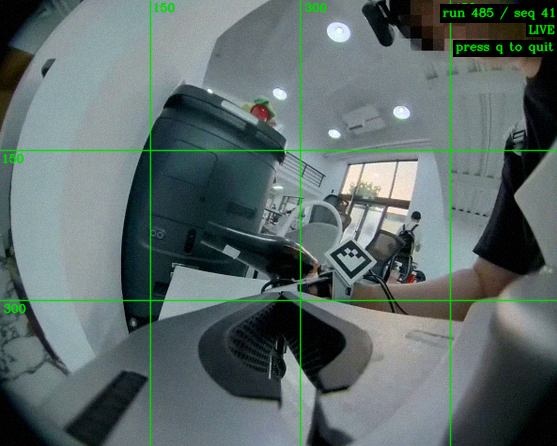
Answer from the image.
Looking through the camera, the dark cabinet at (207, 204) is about 0.46 metres away.
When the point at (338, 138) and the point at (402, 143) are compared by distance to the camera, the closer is the point at (402, 143).
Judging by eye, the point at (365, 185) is 5.32 metres from the camera.
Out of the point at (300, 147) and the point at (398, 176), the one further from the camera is the point at (300, 147).
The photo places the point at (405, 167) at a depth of 3.88 metres.
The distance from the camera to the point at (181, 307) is 0.26 metres.
